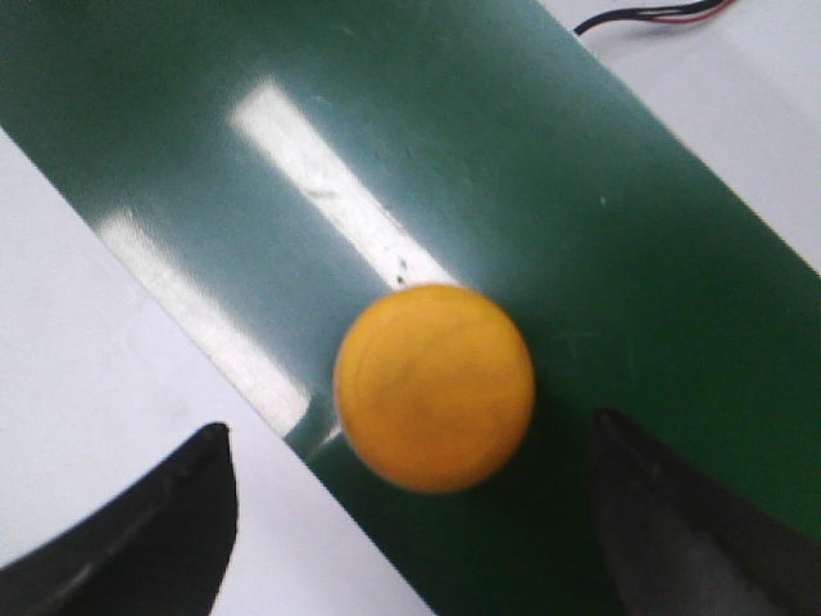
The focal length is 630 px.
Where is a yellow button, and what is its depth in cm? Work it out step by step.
Position in the image: (434, 385)
Edge pixels: (434, 285), (434, 492)
Apparent size = 492 - 285 = 207 px
True size: about 4.4 cm
Distance = focal length * true size / apparent size = 630 * 4.4 / 207 = 13.4 cm
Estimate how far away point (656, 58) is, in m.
0.260
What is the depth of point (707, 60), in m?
0.259
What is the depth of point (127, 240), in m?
0.198
